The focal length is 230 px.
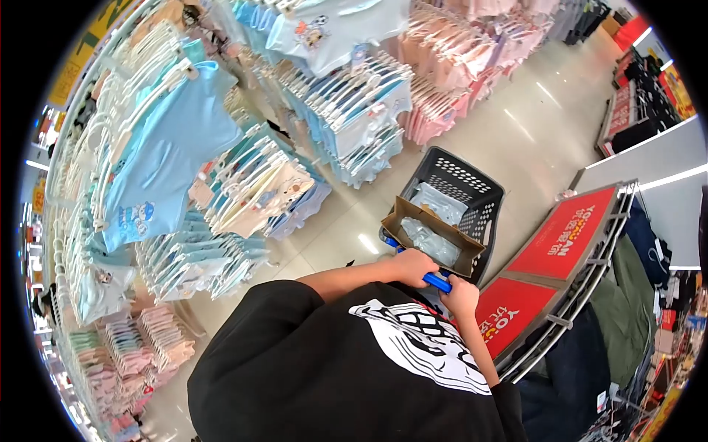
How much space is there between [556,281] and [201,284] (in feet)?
4.34

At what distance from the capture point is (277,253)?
4.385ft

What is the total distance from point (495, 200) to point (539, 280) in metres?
0.39

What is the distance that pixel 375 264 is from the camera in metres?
0.45

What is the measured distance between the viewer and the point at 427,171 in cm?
110.2

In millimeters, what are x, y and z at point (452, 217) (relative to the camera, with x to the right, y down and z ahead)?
(485, -111, 1249)

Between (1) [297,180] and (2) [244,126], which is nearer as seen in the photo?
(2) [244,126]

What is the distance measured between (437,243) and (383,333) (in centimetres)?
78.9

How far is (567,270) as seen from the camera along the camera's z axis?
2.109 ft

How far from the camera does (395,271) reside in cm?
45.6

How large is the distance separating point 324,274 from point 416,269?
0.649ft

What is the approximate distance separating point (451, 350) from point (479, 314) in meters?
0.81

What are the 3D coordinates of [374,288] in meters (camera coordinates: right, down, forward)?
(0.009, 0.085, 0.367)

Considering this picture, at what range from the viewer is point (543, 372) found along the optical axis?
19.19 inches

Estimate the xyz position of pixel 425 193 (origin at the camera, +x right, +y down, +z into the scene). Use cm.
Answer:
(31.3, -23.8, 122.8)

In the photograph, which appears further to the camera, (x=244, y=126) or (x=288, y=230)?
(x=288, y=230)

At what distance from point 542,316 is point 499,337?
0.19m

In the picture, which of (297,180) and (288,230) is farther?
(288,230)

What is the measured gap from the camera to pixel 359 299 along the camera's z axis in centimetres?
31.3

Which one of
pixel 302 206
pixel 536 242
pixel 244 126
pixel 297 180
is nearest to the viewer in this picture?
pixel 244 126

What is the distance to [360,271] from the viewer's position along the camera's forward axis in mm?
427

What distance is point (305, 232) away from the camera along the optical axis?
132.8cm

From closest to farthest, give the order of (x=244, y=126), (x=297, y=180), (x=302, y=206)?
(x=244, y=126) < (x=297, y=180) < (x=302, y=206)
